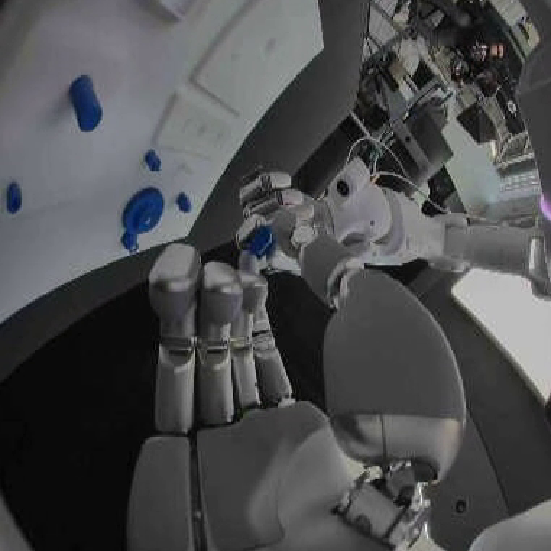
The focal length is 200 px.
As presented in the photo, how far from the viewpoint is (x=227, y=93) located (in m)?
0.193

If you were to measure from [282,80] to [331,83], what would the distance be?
0.180 metres

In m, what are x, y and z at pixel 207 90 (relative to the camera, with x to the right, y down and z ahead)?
(-0.075, -0.158, 0.168)

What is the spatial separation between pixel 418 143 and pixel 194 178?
1.434 meters

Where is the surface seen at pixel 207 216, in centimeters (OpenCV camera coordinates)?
(-15.7, -11.0, 43.1)

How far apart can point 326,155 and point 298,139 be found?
98.1 centimetres

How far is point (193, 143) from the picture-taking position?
214 mm

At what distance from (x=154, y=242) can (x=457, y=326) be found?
8.788ft

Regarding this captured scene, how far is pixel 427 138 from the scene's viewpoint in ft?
3.103

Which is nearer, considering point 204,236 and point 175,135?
point 175,135

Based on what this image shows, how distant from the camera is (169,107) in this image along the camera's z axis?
154 millimetres

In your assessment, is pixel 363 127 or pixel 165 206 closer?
pixel 165 206

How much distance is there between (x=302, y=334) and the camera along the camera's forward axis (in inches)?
55.44

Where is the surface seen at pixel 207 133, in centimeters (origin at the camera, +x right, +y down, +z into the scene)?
(-8.9, -14.5, 22.0)

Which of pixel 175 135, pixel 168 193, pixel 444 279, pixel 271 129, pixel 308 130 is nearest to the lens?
pixel 175 135

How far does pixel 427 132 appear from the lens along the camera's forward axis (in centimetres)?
94.0

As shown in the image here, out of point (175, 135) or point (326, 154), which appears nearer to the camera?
point (175, 135)

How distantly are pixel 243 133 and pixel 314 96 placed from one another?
185 mm

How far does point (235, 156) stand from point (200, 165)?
0.273 ft

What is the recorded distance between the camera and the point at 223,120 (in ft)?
0.742

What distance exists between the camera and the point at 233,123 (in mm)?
249

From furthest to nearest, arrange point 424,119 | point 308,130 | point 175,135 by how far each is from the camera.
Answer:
point 424,119, point 308,130, point 175,135

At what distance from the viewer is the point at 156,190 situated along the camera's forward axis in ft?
0.732
